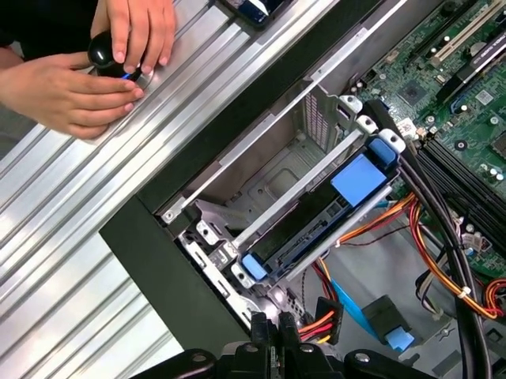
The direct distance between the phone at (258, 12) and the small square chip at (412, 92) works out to 0.200 m.
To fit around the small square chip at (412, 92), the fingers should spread 0.022 m.
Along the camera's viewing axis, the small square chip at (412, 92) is 0.321 m out.
